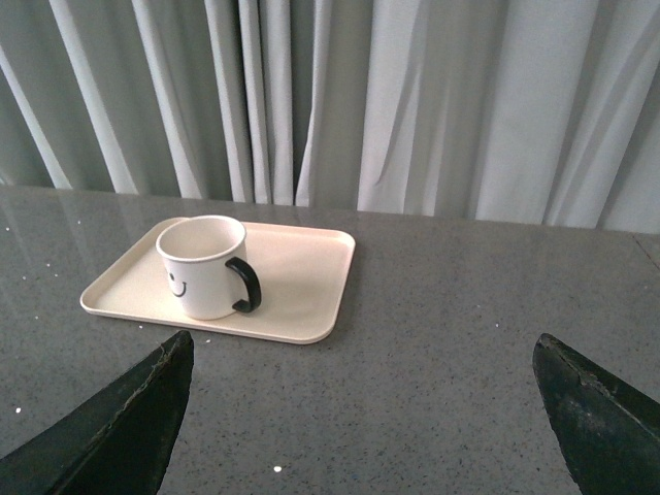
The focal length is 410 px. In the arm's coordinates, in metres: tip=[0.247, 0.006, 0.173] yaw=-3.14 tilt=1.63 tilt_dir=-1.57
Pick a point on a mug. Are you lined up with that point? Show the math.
Mug: at (211, 277)
Spot straight below the gripper: below the image
Offset right in the image ~ -0.136 m
Offset up in the image ~ 0.290 m
Image right, in the arm's axes = (cos(yaw), sin(yaw)) = (cos(-3.14), sin(-3.14)) = (-1.000, -0.002)
Image up, in the arm's axes = (-sin(yaw), cos(yaw)) = (0.002, -1.000)
Move = offset right * image right + offset up * image up = -0.136 * (-1.000, -0.002) + 0.290 * (0.002, -1.000) = (0.137, -0.290) m
Goal = tip + move = (0.247, 0.006) + (0.137, -0.290) = (0.384, -0.284) m
Distance to move = sqrt(0.137**2 + (-0.290)**2) = 0.321 m
Lined up (within 0.02 m)? 0.321 >= 0.02, so no
